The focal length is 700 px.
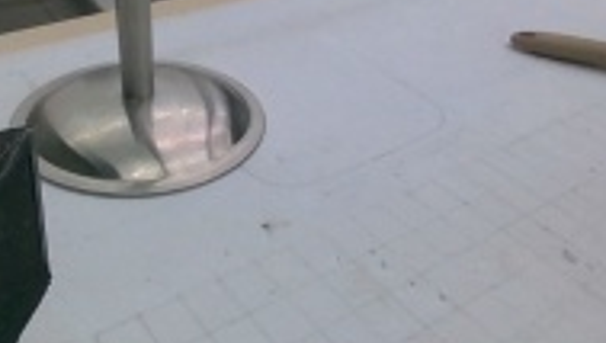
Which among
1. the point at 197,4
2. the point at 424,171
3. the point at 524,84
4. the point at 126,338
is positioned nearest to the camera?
the point at 126,338

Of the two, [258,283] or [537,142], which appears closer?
[258,283]

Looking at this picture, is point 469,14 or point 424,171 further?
point 469,14

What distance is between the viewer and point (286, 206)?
1.183ft

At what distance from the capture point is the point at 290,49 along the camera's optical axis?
0.51 metres

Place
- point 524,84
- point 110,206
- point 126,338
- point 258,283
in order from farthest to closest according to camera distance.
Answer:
point 524,84 → point 110,206 → point 258,283 → point 126,338

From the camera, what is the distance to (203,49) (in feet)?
1.64

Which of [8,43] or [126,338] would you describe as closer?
[126,338]

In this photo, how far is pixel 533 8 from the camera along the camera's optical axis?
1.988 ft

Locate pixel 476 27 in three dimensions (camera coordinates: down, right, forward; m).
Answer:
(-0.117, 0.139, 0.563)

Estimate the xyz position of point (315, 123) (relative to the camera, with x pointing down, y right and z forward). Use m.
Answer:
(-0.030, 0.007, 0.427)

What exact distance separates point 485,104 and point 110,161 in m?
0.24

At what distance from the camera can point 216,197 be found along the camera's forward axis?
0.36 meters

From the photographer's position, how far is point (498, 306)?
316 mm

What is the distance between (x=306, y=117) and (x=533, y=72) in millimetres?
183

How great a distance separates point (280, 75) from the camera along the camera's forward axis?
0.47m

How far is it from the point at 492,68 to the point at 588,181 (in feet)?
0.44

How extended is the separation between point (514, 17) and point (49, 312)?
0.45 m

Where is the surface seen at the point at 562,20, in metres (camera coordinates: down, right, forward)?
(-0.127, 0.217, 0.588)

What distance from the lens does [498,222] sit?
1.195 ft

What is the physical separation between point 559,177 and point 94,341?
0.27 meters

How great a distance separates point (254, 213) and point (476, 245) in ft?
0.36

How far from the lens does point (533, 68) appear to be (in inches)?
20.06
